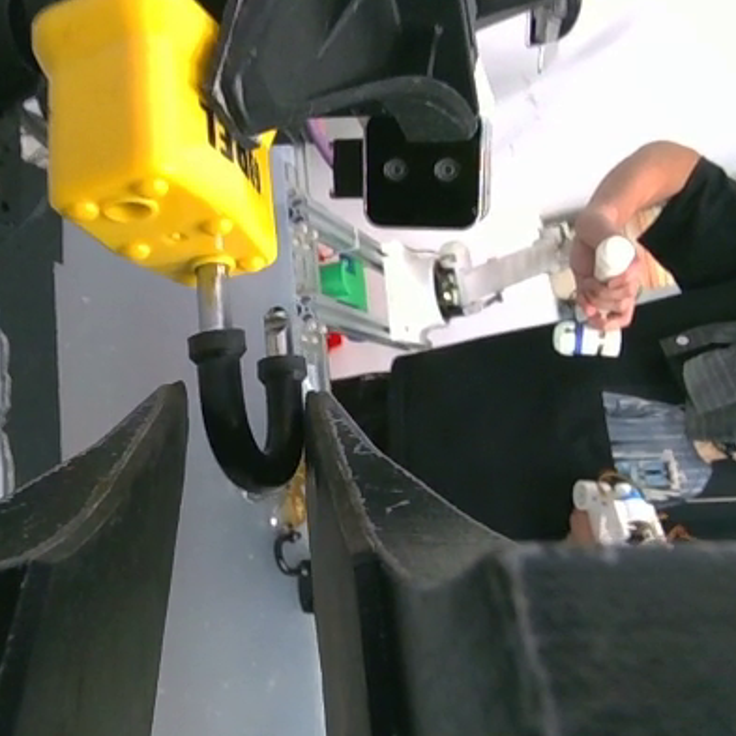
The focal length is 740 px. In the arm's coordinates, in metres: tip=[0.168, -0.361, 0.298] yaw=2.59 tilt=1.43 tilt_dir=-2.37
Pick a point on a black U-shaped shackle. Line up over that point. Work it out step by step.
Black U-shaped shackle: pixel (242, 439)
Spot straight below the gripper: (245, 404)
Gap right in the picture ≈ -0.014 m
Gap up in the picture ≈ -0.011 m
Picture right, in the arm's axes = (cos(yaw), sin(yaw)) = (cos(2.59), sin(2.59)) = (-0.852, 0.524)
Picture up, in the arm's axes = (-sin(yaw), cos(yaw)) = (-0.524, -0.852)
Move = gap right × picture right + gap up × picture up = -0.014 × (-0.852, 0.524) + (-0.011) × (-0.524, -0.852) = (0.018, 0.002) m
New position = tip + move = (0.168, -0.361) + (0.018, 0.002) = (0.186, -0.359) m
Length of the move = √(0.018² + 0.002²) = 0.018 m
Lined up to begin with (within 0.02 m)? 0.018 < 0.02, so yes
